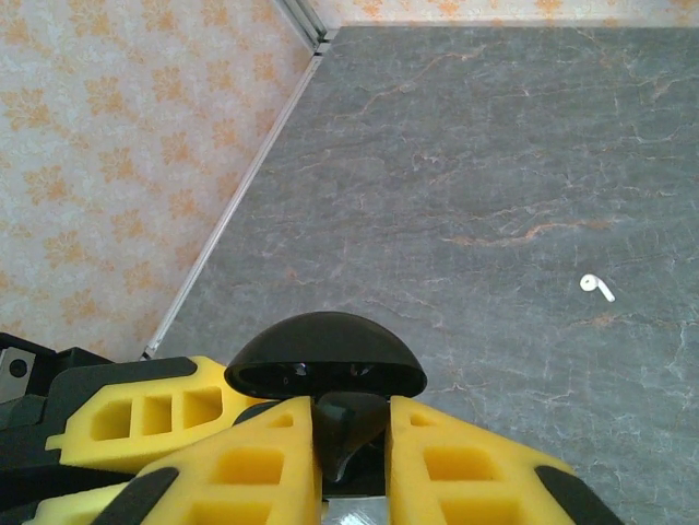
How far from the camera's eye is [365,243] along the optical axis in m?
0.557

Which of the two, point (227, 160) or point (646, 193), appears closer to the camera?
point (646, 193)

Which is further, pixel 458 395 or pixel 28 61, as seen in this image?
pixel 28 61

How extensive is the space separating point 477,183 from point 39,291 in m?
0.615

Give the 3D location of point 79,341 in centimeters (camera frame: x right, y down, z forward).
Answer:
(-43.0, 13.0, 66.2)

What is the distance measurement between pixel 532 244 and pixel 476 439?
1.383 feet

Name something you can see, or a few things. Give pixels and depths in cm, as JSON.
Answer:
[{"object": "lid", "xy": [326, 356], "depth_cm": 9.4}, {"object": "white earbud", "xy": [593, 283], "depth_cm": 40.9}, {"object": "black earbud", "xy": [352, 421], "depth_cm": 8.2}]

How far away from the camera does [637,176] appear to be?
43.0cm

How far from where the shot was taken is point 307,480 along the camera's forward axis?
0.061 meters

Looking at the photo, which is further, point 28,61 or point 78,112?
point 78,112

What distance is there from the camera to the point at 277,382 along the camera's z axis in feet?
0.327

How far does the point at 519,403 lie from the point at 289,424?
1.254ft

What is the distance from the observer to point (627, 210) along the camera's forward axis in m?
0.423

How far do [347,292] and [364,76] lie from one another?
359mm

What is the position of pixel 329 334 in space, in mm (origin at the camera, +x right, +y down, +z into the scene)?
(-6, 17, 99)

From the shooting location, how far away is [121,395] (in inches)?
4.66

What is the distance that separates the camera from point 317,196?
2.056 feet

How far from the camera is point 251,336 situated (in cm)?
59.0
